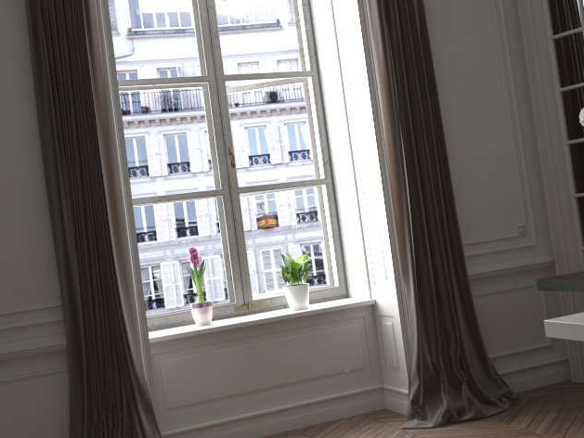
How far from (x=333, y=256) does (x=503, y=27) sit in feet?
6.19

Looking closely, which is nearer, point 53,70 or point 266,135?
point 53,70

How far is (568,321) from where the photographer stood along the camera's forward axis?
9.14ft

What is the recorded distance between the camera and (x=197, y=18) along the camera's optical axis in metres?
5.40

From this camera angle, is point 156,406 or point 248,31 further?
point 248,31

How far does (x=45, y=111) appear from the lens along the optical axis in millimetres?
4165

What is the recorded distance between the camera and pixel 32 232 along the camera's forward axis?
4.20 metres

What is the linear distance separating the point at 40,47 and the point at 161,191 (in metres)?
3.90

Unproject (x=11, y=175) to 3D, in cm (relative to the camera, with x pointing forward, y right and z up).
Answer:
(418, -141, 22)

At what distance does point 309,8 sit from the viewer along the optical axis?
5540 mm

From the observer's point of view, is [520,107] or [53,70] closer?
[53,70]

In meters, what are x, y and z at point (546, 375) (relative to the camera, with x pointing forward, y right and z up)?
(5.18, 1.62, -0.99)

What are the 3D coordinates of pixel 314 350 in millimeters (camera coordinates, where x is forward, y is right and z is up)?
(5056, 138, -804)

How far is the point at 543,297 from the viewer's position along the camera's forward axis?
523 cm

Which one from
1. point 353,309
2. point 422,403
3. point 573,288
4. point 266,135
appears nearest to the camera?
point 573,288

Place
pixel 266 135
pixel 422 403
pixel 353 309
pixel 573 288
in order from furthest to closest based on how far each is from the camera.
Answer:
pixel 266 135 > pixel 353 309 > pixel 422 403 > pixel 573 288

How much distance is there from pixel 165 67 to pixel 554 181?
171 inches

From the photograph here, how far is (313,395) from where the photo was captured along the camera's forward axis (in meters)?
5.04

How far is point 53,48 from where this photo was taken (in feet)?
13.9

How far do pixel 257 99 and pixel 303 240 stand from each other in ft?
4.94

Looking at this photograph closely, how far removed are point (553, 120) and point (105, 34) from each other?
2771 mm

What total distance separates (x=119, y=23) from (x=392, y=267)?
4.42m

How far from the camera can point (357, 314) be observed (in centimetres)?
517
